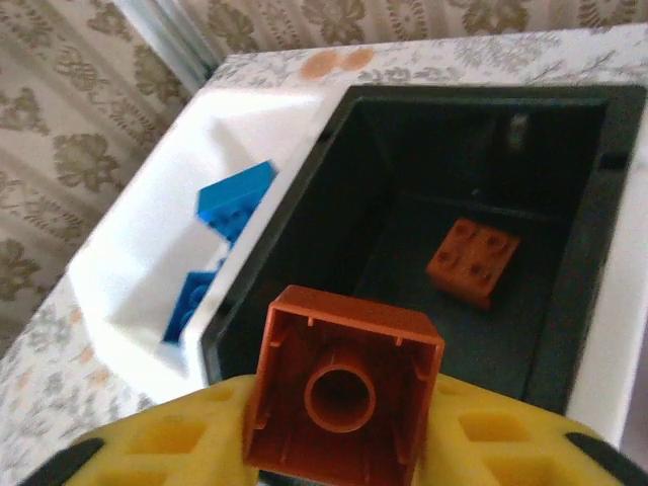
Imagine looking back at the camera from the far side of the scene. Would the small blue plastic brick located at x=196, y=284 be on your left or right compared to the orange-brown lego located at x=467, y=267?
right
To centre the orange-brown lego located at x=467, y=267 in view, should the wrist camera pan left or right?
right
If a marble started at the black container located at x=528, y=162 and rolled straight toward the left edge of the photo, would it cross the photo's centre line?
yes
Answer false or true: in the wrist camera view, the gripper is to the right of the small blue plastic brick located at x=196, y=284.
true
